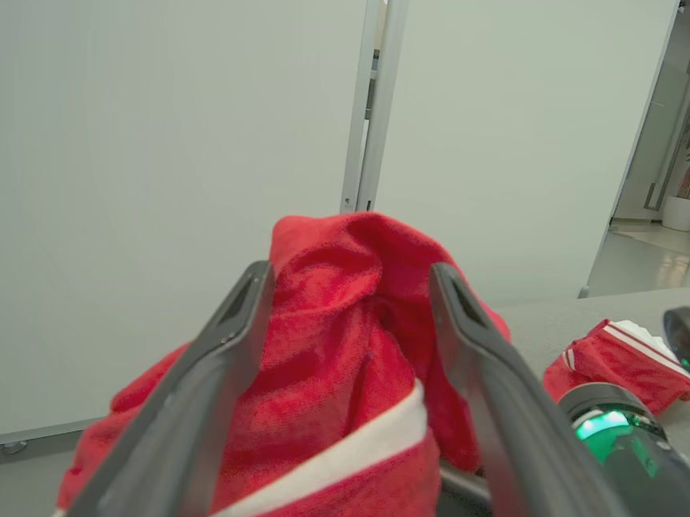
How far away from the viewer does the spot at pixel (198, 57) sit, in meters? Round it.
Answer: Roughly 0.59m
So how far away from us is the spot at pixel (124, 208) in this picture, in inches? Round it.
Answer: Roughly 24in
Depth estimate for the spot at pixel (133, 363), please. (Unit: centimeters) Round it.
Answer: Roughly 70cm
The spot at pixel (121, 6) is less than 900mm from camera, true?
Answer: Yes
